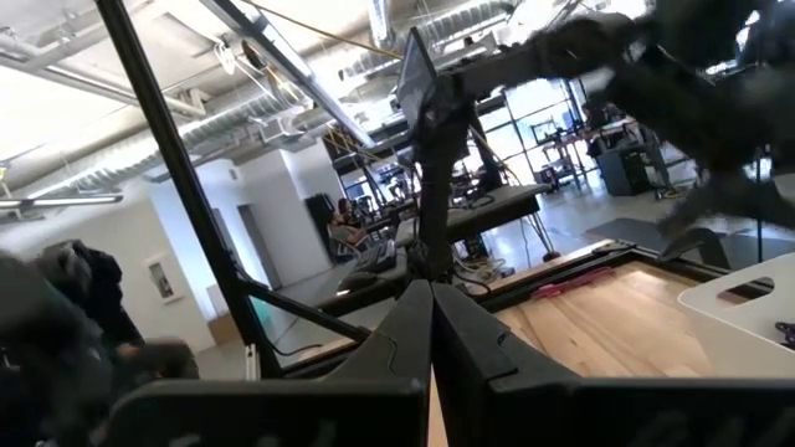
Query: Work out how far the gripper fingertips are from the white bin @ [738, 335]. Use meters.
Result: 0.344 m
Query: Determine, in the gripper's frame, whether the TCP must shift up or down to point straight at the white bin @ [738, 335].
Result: down
